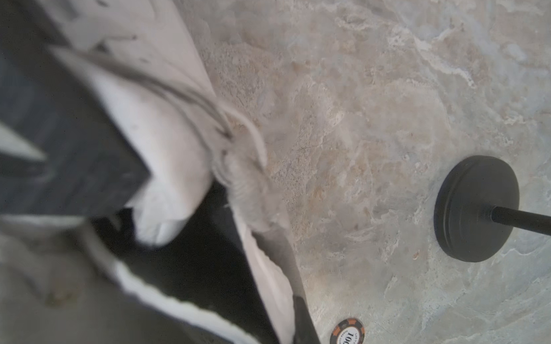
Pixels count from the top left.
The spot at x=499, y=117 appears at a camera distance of 26.5 cm.
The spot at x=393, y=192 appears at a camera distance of 23.1 cm.
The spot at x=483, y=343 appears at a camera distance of 29.7 cm.
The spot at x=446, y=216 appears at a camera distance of 24.1 cm.
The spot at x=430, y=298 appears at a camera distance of 25.9 cm.
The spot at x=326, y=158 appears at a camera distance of 20.6 cm.
